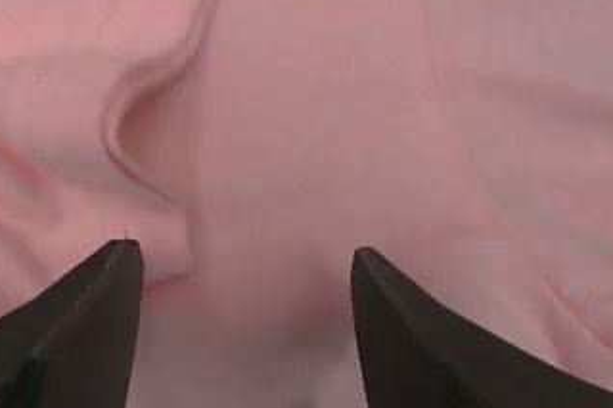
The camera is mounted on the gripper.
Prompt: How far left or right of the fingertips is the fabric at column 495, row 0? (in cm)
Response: 6.0 to the right

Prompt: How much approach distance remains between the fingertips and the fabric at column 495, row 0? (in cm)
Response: 6.4

